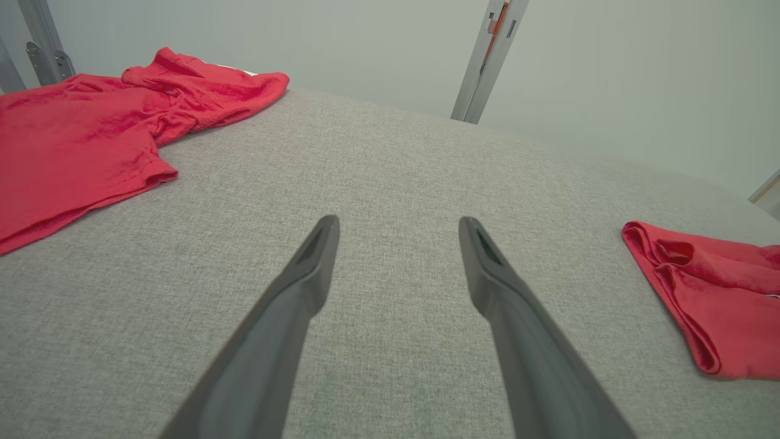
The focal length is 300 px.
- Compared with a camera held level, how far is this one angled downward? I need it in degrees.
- 46°
